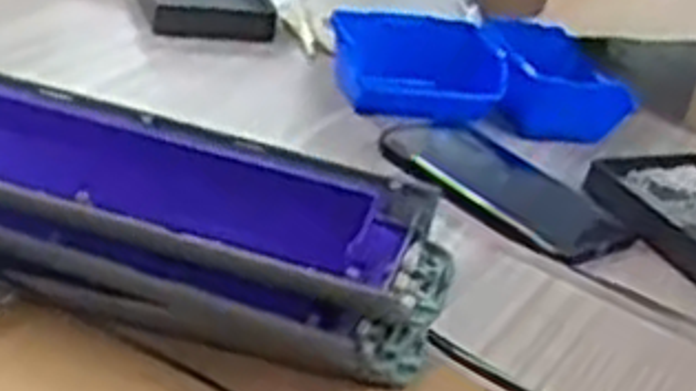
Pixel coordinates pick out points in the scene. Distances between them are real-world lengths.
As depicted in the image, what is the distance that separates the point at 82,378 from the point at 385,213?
152mm

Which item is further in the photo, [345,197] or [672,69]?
[672,69]

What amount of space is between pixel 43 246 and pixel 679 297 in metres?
0.381

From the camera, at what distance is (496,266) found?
2.592 ft

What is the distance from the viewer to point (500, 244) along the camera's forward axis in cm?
80.7

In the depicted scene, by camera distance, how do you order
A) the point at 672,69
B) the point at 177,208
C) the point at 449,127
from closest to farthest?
the point at 177,208
the point at 449,127
the point at 672,69

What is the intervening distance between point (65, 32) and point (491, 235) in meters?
0.429

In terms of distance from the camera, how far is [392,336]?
0.590m

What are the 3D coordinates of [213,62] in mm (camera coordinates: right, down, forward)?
(-102, -99, 1038)

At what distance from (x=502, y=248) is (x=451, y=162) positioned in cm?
10.6

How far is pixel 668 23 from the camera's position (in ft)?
4.163

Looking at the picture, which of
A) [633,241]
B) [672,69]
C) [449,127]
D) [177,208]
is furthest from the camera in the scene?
[672,69]

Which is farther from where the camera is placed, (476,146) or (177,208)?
(476,146)

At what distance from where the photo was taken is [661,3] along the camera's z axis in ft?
4.140

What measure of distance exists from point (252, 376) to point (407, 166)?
312 millimetres

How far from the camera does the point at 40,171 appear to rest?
597 millimetres

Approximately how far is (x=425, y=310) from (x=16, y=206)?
0.179 meters

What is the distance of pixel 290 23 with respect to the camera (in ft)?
3.581

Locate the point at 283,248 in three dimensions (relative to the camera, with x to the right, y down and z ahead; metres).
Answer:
(-0.028, 0.023, 0.587)

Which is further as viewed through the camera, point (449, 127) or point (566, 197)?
point (449, 127)

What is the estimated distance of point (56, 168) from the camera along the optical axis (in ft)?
1.971

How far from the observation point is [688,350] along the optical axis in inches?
29.05

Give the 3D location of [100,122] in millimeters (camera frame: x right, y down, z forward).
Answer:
(-113, -33, 630)
